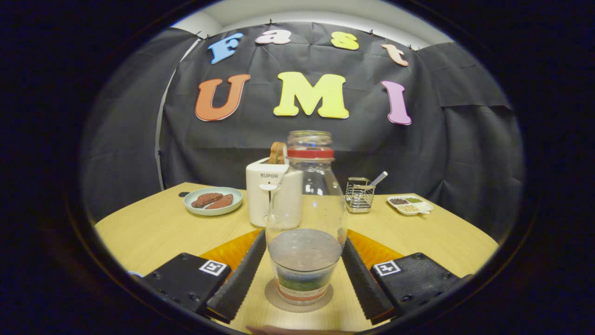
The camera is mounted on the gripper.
closer to camera (the white toaster at pixel (262, 195) vs the bottle at pixel (306, 218)): The bottle.
farther from camera (the spot at pixel (204, 196) vs the spot at pixel (309, 258)): The spot at pixel (204, 196).
larger camera distance the plate at pixel (213, 201) or the spot at pixel (259, 218): The plate at pixel (213, 201).
distance from the plate at pixel (213, 201) to the spot at pixel (196, 104): 667 millimetres.
